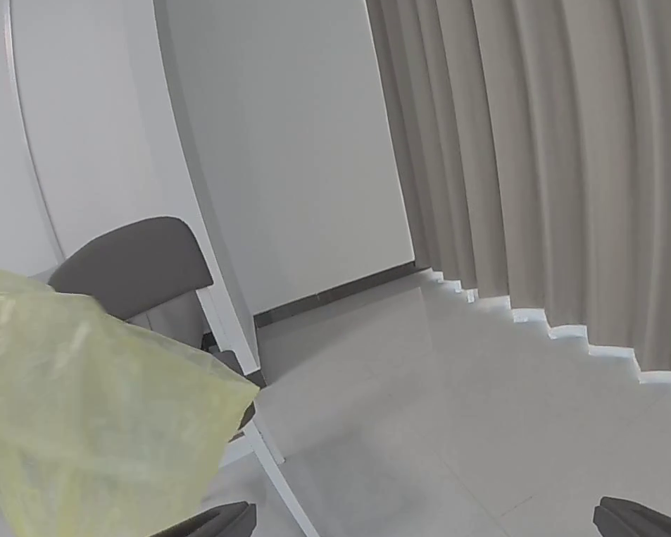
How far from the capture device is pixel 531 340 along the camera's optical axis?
51.64 inches

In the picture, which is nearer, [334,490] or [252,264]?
[334,490]

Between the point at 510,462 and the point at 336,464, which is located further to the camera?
the point at 336,464

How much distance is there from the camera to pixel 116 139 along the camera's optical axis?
1.852 m

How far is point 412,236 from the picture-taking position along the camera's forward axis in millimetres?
2387

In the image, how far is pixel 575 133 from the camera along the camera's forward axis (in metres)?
1.013

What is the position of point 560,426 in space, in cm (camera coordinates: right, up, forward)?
(62.8, -43.9, 83.8)

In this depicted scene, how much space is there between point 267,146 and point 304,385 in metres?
1.344

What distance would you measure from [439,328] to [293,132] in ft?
4.513

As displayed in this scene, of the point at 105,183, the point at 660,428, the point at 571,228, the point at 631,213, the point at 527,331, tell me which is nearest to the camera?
the point at 660,428

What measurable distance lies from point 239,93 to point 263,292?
44.91 inches

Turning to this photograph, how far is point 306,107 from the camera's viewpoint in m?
2.114

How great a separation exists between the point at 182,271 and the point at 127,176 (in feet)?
4.406

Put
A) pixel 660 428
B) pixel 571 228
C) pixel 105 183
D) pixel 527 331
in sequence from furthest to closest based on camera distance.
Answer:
pixel 105 183 > pixel 527 331 > pixel 571 228 > pixel 660 428

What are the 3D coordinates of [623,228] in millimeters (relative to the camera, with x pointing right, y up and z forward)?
(871, 155, 910)

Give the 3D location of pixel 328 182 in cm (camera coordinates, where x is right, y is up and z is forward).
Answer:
(-5.0, 51.0, 222.0)

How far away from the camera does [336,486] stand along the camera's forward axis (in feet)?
3.000

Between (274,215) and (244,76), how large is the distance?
80.3 centimetres

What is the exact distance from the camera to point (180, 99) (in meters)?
1.764

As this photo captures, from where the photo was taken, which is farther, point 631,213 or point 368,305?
point 368,305

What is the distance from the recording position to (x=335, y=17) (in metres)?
2.047

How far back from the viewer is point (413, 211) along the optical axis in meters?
2.290

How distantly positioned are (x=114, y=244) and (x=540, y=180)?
1.290 m
